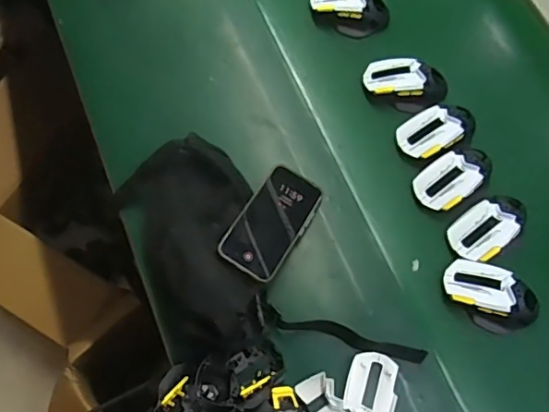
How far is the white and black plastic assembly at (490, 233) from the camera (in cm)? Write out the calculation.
Opposite edges: (456, 256), (518, 201)
Actual size ~ 10.6 cm
Apparent size = sqrt((518 - 456)**2 + (256 - 201)**2) = 83 px
Focal length ~ 530 px
Depth = focal length * actual size / apparent size = 530 * 10.6 / 83 = 67.7 cm
